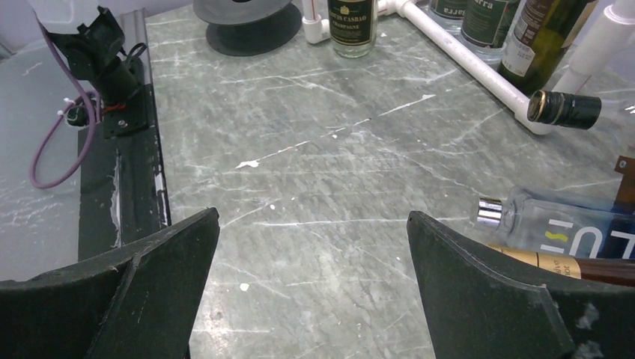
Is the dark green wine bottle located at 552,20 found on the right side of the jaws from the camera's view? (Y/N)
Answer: Y
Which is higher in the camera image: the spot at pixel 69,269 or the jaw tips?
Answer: the jaw tips
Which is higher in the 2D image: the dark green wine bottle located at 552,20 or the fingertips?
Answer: the dark green wine bottle located at 552,20
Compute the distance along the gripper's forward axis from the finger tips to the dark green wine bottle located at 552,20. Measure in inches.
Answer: 12.8
